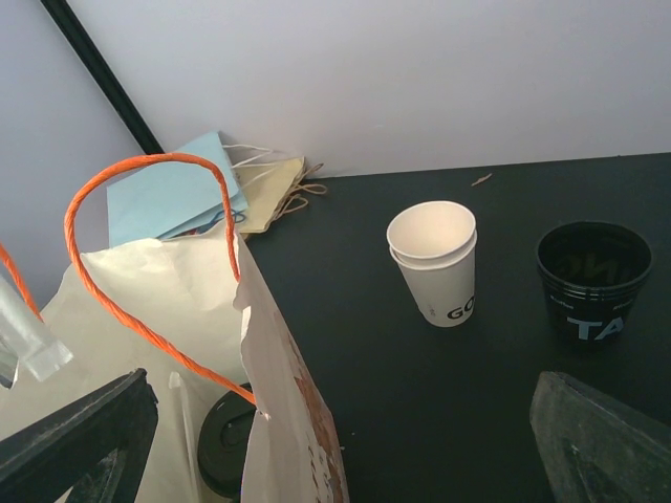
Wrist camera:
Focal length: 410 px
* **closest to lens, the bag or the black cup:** the bag
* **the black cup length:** 12.1cm
